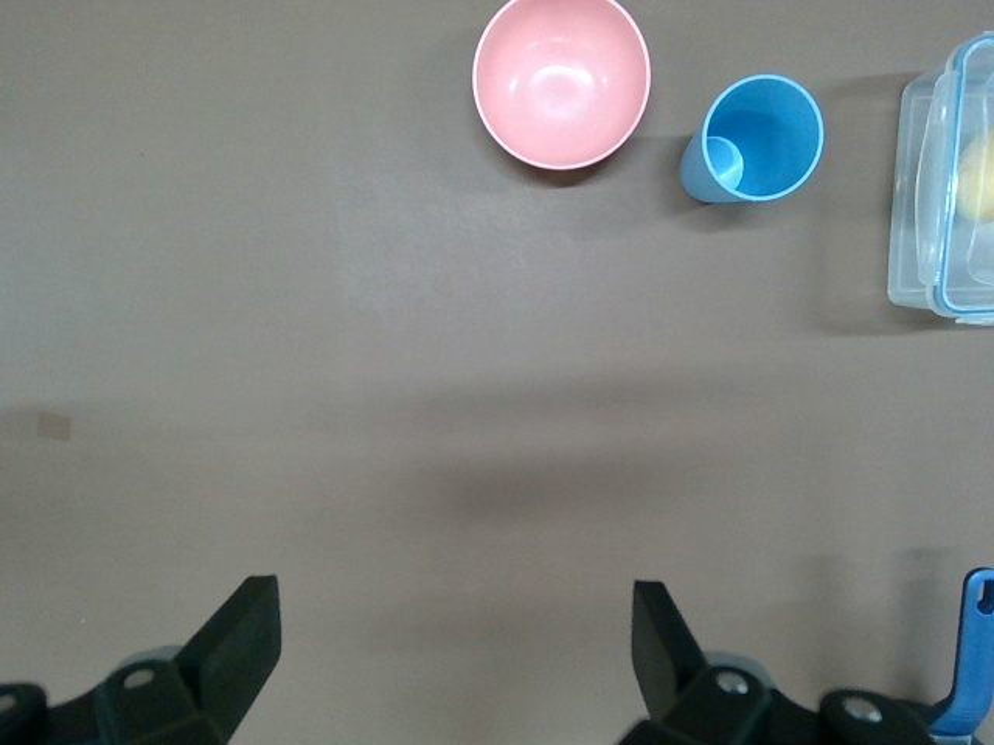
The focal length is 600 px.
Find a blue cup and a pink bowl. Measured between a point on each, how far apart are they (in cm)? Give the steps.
Blue cup: at (754, 151), depth ~ 48.5 cm
Pink bowl: at (561, 65), depth ~ 48.6 cm
Gap across the image ~ 17.1 cm
Depth gap = 48.6 - 48.5 = 0.1 cm
Straight-line distance = sqrt(gap across the image**2 + depth gap**2) = sqrt(17.1**2 + 0.1**2) = 17.1 cm
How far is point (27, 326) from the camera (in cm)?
53.9
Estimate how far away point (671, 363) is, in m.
0.54
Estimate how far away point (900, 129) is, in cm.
50.5
